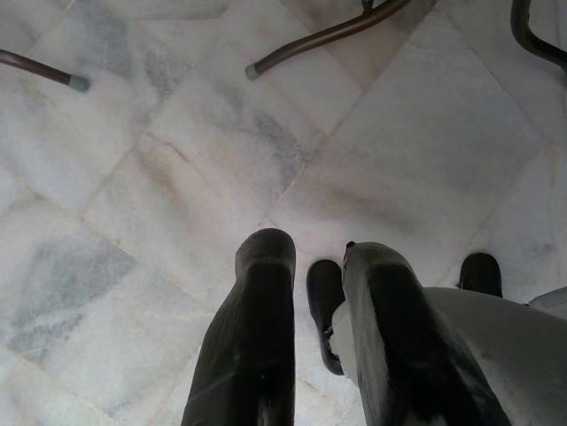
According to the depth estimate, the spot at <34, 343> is 65cm from the camera.
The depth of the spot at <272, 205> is 67cm.
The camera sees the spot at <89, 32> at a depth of 70cm.
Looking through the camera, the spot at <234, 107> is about 69cm away.
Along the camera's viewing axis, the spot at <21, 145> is 67cm out.
